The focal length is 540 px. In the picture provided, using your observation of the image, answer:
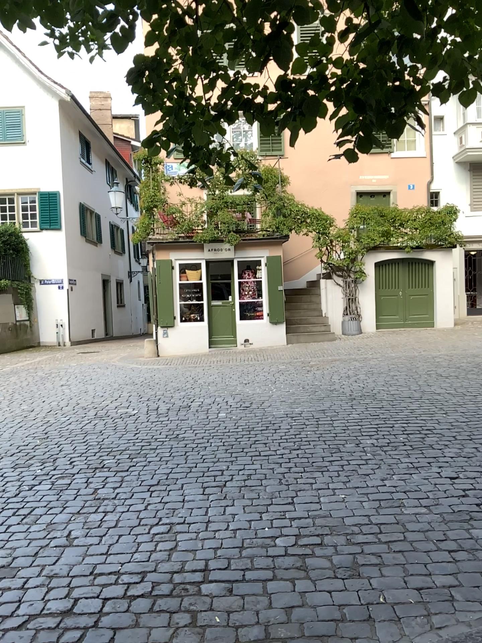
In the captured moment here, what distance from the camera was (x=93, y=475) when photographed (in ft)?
15.4

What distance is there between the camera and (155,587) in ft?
9.34

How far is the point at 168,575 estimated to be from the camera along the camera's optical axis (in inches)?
117

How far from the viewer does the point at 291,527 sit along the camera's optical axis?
3490 mm

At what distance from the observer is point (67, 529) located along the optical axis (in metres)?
3.61

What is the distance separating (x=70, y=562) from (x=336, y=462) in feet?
7.66

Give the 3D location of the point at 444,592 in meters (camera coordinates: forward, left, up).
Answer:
(2.67, -1.01, -1.36)

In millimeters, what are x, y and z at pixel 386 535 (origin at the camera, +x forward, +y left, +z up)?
(3314, -895, -1333)

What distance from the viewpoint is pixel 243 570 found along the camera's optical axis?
2996mm

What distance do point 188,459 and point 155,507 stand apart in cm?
104

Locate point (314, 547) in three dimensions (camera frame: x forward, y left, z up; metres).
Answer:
(3.21, -0.43, -1.37)

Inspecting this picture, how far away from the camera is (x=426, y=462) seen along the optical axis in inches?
175

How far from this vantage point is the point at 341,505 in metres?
3.79

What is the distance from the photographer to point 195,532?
11.4 feet
